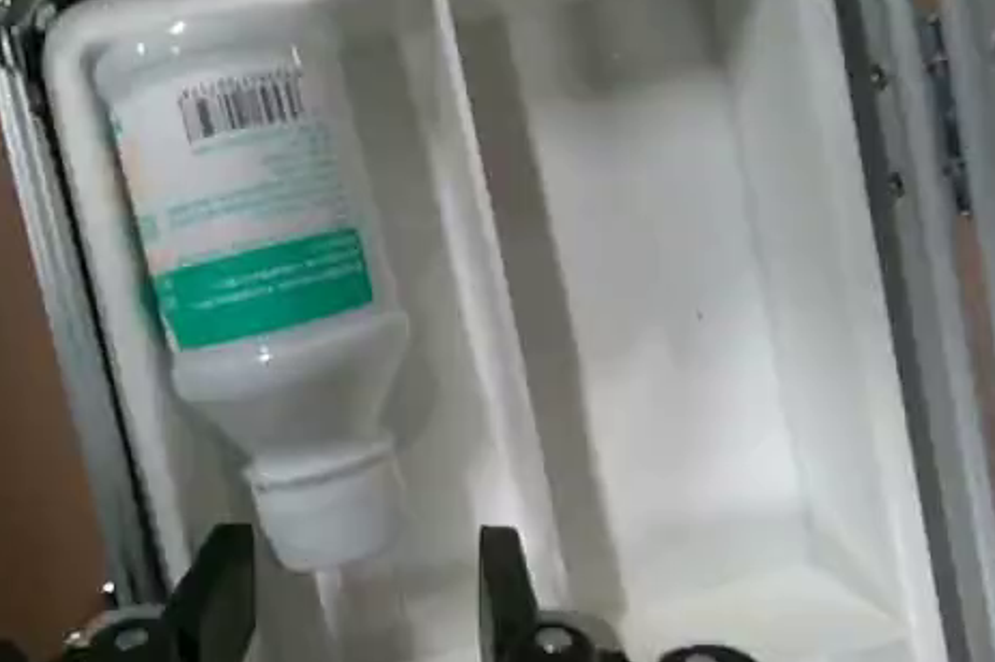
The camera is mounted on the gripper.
(1) What left-right and up-down translation of the end effector aligns it with the kit located at column 665, row 198, leaving depth alone, in cm?
Solution: Right by 6.4 cm, up by 6.8 cm
(2) What left-right and up-down translation of the end effector aligns it with the hydrogen peroxide located at column 256, row 252, leaving depth alone, in cm?
Solution: Left by 1.7 cm, up by 5.9 cm
(3) How far does the hand have to reach forward to get level with the kit located at column 665, row 198, in cm?
Solution: 3.9 cm
(4) How far off is the hydrogen peroxide located at column 256, row 252 from whoever took this picture, in cm?
Solution: 14.1 cm
